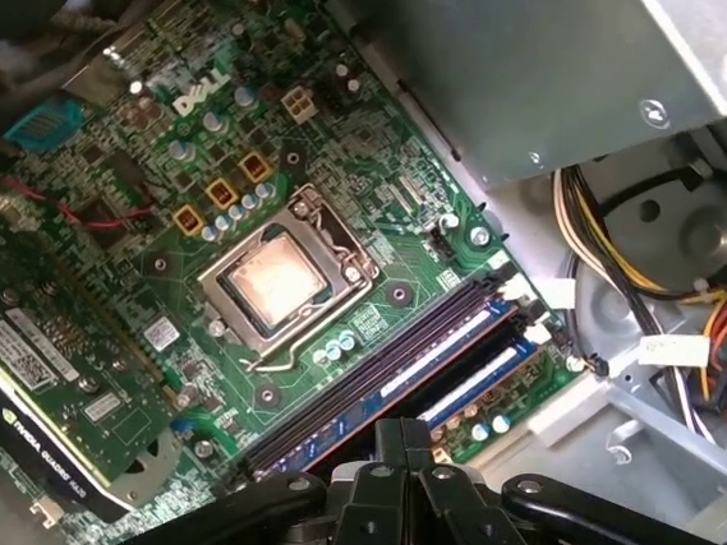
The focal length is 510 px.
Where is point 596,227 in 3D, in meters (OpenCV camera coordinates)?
(0.102, -0.019, 0.221)

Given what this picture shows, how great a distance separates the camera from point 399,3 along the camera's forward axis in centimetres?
16.8

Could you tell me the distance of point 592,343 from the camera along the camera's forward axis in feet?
0.779

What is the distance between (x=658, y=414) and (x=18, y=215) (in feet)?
0.913

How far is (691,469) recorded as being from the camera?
0.710ft

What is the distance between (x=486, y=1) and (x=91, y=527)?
0.265 m

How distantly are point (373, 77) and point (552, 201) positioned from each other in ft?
0.320

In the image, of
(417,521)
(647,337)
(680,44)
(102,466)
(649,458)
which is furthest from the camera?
(649,458)

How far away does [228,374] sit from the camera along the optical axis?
226mm

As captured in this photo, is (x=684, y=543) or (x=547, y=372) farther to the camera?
(x=547, y=372)

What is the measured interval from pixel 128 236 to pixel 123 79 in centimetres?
6.7

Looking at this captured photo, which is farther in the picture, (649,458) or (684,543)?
(649,458)

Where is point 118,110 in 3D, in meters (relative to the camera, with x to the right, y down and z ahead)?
(-0.106, -0.070, 0.217)

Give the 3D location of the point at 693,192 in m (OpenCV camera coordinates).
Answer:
(0.152, -0.037, 0.232)

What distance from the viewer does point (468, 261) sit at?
223 millimetres

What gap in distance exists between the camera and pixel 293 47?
0.706 ft

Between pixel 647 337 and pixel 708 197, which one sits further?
pixel 708 197

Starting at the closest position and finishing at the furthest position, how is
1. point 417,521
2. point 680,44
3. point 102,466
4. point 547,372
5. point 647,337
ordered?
1. point 680,44
2. point 417,521
3. point 102,466
4. point 647,337
5. point 547,372

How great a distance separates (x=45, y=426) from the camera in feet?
0.505

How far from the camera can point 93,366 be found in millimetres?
188

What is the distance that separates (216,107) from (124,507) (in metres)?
0.158

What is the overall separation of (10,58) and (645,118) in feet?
0.545

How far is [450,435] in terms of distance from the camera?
227 mm
